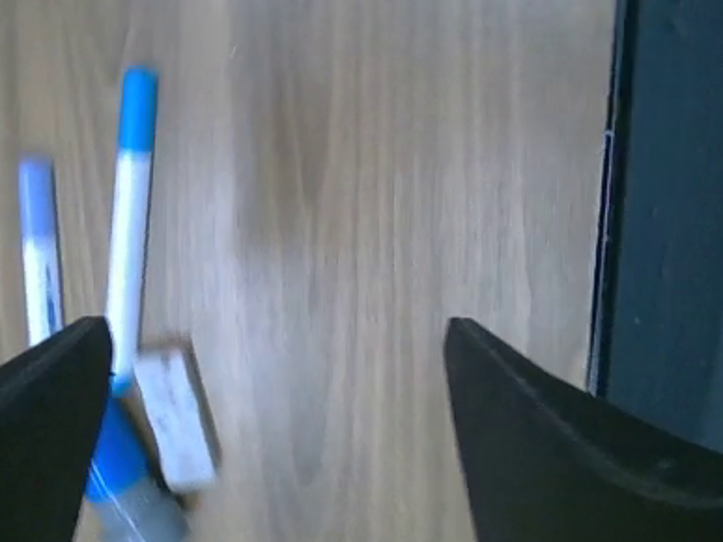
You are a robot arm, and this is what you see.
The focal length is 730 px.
What's the camera's distance to the blue cap @ (139, 85)?
[1] 8 cm
[2] 27 cm
[3] 14 cm
[4] 4 cm

2

What's the lateral misalignment of the blue cap @ (139, 85) relative to the jaws?
[1] left 5 cm
[2] right 5 cm

1

